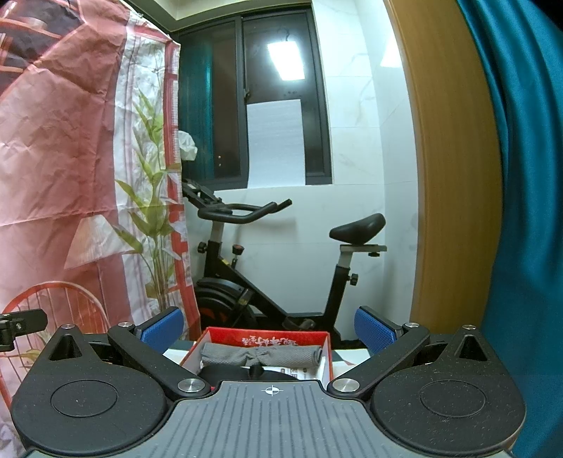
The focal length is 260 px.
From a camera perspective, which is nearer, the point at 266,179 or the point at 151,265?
the point at 151,265

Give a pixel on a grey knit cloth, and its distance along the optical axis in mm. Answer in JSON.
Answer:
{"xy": [262, 356], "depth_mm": 583}

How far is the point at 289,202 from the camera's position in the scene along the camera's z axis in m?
1.282

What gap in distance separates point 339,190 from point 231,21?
4.867 feet

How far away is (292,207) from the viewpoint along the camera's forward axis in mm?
1383

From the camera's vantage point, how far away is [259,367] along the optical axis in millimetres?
514

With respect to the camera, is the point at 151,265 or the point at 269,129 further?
the point at 269,129

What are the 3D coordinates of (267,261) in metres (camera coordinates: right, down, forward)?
(-0.015, 0.085, 1.457)

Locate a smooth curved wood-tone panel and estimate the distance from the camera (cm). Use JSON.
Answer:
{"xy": [454, 169], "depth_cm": 62.8}

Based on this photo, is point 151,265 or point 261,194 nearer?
point 151,265

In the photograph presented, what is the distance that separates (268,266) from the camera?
1.460 m

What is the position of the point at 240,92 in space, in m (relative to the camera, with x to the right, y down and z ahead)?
(-0.187, -0.968, 1.449)

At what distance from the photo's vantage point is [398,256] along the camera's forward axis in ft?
3.475

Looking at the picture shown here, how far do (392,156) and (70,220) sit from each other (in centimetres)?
122.0

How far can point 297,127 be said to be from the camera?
4.689 feet

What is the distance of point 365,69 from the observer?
1.129m

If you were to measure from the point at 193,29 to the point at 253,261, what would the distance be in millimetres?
1798

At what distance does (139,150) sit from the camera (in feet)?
2.526

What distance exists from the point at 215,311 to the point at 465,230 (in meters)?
1.116
